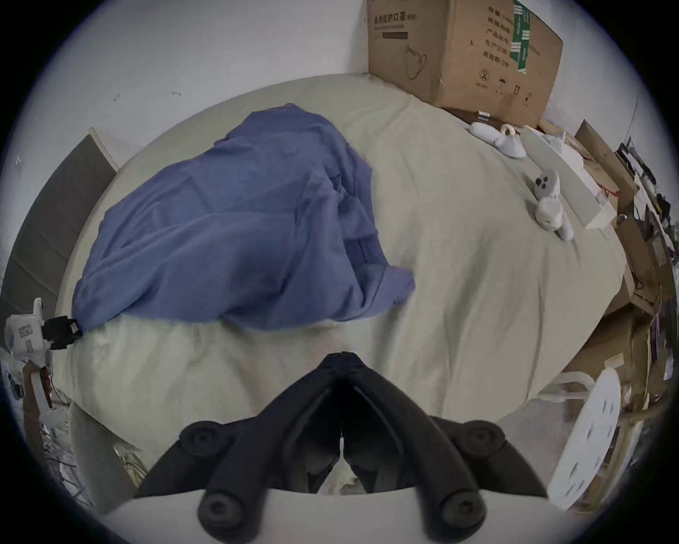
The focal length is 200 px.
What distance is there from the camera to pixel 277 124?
295 millimetres

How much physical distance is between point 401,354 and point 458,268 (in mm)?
94

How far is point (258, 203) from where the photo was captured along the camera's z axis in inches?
8.19

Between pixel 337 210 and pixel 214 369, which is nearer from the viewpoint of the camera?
pixel 214 369

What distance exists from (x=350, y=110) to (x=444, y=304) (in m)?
0.416

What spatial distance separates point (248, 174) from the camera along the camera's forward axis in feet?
0.776

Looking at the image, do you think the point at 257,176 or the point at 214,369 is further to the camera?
the point at 257,176

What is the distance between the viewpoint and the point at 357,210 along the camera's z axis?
7.59 inches

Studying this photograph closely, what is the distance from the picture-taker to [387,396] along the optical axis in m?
0.065

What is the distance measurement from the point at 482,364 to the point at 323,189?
0.732 feet

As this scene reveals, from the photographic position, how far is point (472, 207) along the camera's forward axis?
0.199 m

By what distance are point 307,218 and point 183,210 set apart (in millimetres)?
196

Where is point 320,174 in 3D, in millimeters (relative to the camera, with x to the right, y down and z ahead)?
(-22, -114, 217)

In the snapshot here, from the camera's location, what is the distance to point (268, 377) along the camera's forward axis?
0.134 metres

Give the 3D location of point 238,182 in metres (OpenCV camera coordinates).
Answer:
(-0.136, -0.121, 0.232)

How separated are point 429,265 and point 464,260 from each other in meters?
0.039

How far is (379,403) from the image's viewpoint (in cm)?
6.2

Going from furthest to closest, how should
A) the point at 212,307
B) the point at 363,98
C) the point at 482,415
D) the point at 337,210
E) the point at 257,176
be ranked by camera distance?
1. the point at 363,98
2. the point at 257,176
3. the point at 337,210
4. the point at 212,307
5. the point at 482,415

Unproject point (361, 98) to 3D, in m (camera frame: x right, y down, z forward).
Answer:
(0.057, -0.443, 0.385)

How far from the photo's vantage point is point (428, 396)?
0.393 feet

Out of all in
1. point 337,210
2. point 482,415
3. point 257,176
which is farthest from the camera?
point 257,176

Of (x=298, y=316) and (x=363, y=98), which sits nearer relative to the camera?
(x=298, y=316)

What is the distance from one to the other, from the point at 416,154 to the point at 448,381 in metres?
0.285
